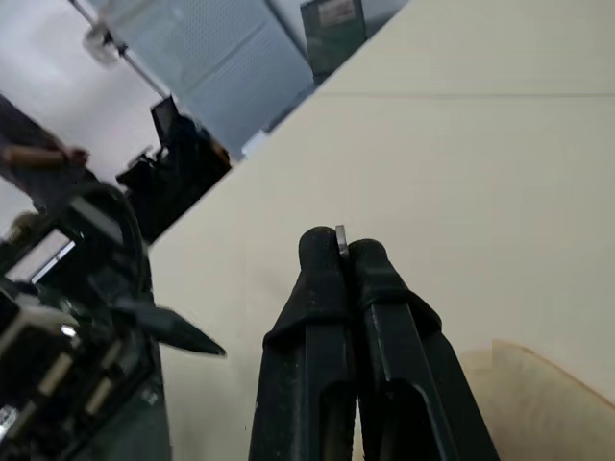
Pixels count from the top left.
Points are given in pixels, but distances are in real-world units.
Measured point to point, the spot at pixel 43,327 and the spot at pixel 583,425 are 22.8cm apart.
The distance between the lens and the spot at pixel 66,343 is 18.0cm.
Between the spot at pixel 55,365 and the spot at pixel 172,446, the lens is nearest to the spot at pixel 55,365.
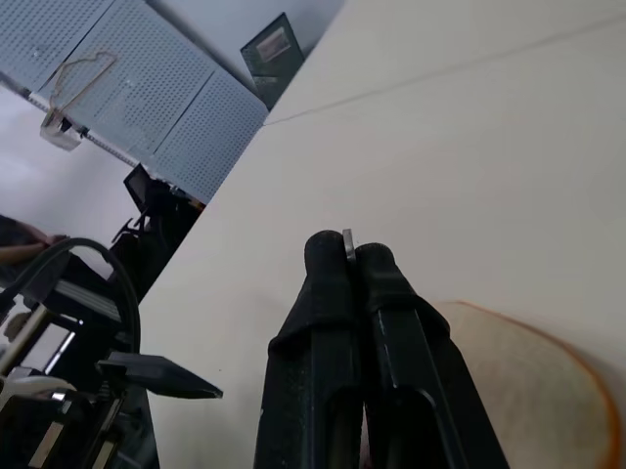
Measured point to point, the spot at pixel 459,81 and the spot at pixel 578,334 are 21.3cm apart.
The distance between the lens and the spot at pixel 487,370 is 14.4cm.
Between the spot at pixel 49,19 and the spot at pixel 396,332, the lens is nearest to the spot at pixel 396,332.
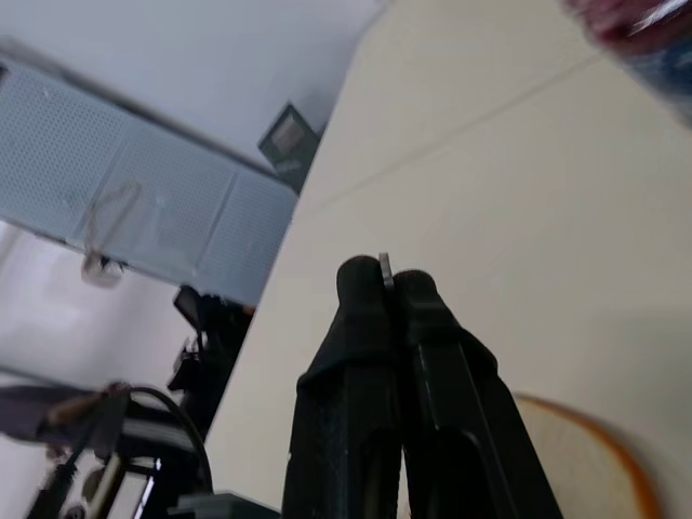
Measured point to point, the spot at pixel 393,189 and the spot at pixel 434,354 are 33.5cm apart.
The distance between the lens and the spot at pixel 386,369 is 6.4cm.
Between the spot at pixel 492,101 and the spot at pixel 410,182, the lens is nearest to the spot at pixel 492,101.
